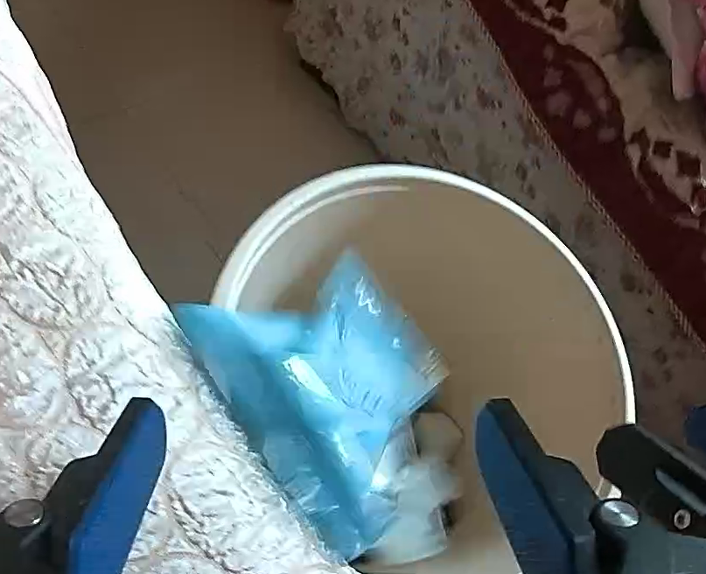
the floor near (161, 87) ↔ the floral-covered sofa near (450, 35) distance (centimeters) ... 50.2
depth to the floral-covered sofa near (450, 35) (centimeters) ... 59.8
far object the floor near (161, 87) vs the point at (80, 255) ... floor near (161, 87)
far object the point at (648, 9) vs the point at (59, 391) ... point at (648, 9)
